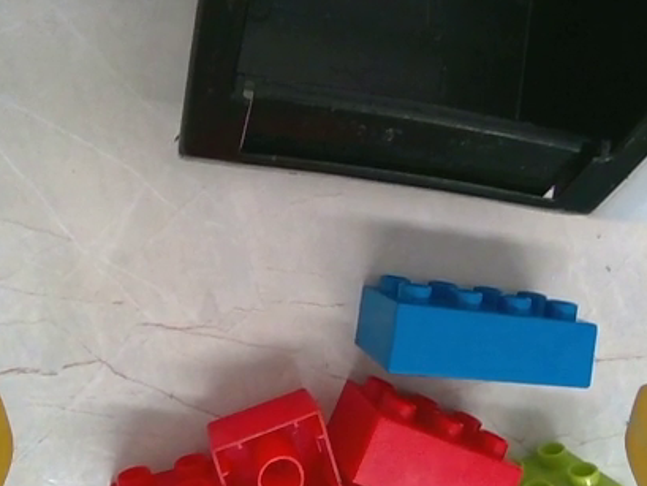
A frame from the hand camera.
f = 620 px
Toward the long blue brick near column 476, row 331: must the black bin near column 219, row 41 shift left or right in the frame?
right
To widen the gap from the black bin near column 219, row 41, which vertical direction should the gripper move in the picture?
down
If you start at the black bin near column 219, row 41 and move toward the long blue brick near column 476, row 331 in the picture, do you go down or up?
down
